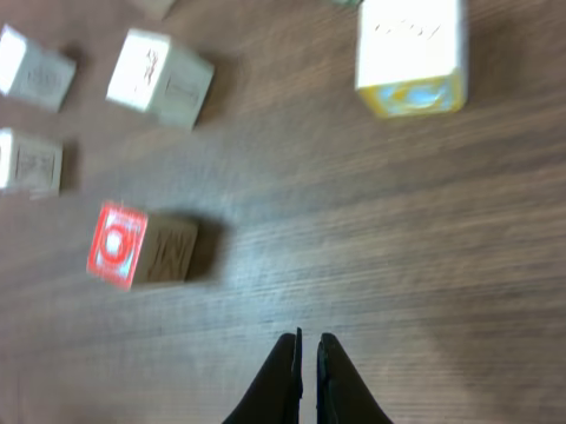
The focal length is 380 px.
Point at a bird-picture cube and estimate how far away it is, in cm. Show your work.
Location: (31, 72)
Edges: (19, 98), (40, 48)
Size in the image = √((40 − 19)² + (98 − 48)²) = 54 px
Physical size ≈ 3.2 cm
Depth = focal length × physical size / size in the image = 380 × 3.2 / 54 = 22.5 cm
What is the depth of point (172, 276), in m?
0.171
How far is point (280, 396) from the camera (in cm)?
6.3
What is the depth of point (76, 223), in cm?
22.1
